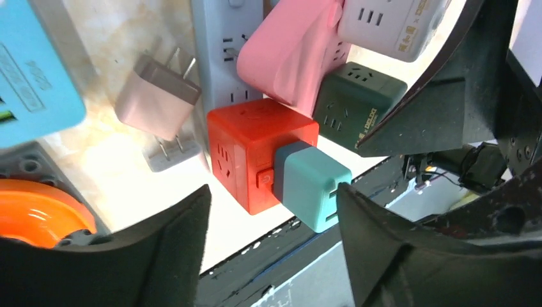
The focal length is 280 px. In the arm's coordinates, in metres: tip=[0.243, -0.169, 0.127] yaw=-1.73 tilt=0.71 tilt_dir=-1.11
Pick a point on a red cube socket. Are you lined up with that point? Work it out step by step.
Red cube socket: at (255, 147)
Where the gripper would land, going straight down: (243, 162)
Error right in the picture ≈ 0.005 m
Error up in the picture ≈ 0.013 m
Picture right, in the arm's axes = (cos(yaw), sin(yaw)) = (cos(-1.73), sin(-1.73)) = (-0.159, -0.987)
Picture up, in the arm's axes = (-sin(yaw), cos(yaw)) = (0.987, -0.159)
Move = error right · picture right + error up · picture up = 0.005 · (-0.159, -0.987) + 0.013 · (0.987, -0.159) = (0.012, -0.007) m
Goal = tip + move = (0.243, -0.169) + (0.012, -0.007) = (0.255, -0.176) m
Length of the move = √(0.012² + (-0.007)²) = 0.014 m
Lined up (within 0.02 m)? 0.014 < 0.02, so yes
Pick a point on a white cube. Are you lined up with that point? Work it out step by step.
White cube: at (390, 26)
Where the gripper would land, going straight down: (243, 162)
Error right in the picture ≈ 0.097 m
Error up in the picture ≈ 0.078 m
Picture right, in the arm's axes = (cos(yaw), sin(yaw)) = (cos(-1.73), sin(-1.73)) = (-0.159, -0.987)
Picture up, in the arm's axes = (-sin(yaw), cos(yaw)) = (0.987, -0.159)
Move = error right · picture right + error up · picture up = 0.097 · (-0.159, -0.987) + 0.078 · (0.987, -0.159) = (0.062, -0.108) m
Goal = tip + move = (0.243, -0.169) + (0.062, -0.108) = (0.305, -0.277) m
Length of the move = √(0.062² + (-0.108)²) = 0.125 m
Lined up (within 0.02 m)? 0.125 ≥ 0.02, so no
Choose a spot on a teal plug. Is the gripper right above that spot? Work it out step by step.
Teal plug: at (312, 187)
Where the gripper would land, going straight down: (243, 162)
Error right in the picture ≈ 0.021 m
Error up in the picture ≈ -0.002 m
Picture right, in the arm's axes = (cos(yaw), sin(yaw)) = (cos(-1.73), sin(-1.73)) = (-0.159, -0.987)
Picture up, in the arm's axes = (-sin(yaw), cos(yaw)) = (0.987, -0.159)
Move = error right · picture right + error up · picture up = 0.021 · (-0.159, -0.987) + (-0.002) · (0.987, -0.159) = (-0.005, -0.020) m
Goal = tip + move = (0.243, -0.169) + (-0.005, -0.020) = (0.238, -0.189) m
Length of the move = √((-0.005)² + (-0.020)²) = 0.021 m
Lined up (within 0.02 m)? 0.021 ≥ 0.02, so no
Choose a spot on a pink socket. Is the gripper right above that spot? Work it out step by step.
Pink socket: at (290, 52)
Where the gripper would land, going straight down: (243, 162)
Error right in the picture ≈ 0.035 m
Error up in the picture ≈ 0.064 m
Picture right, in the arm's axes = (cos(yaw), sin(yaw)) = (cos(-1.73), sin(-1.73)) = (-0.159, -0.987)
Picture up, in the arm's axes = (-sin(yaw), cos(yaw)) = (0.987, -0.159)
Move = error right · picture right + error up · picture up = 0.035 · (-0.159, -0.987) + 0.064 · (0.987, -0.159) = (0.058, -0.045) m
Goal = tip + move = (0.243, -0.169) + (0.058, -0.045) = (0.301, -0.214) m
Length of the move = √(0.058² + (-0.045)²) = 0.073 m
Lined up (within 0.02 m)? 0.073 ≥ 0.02, so no
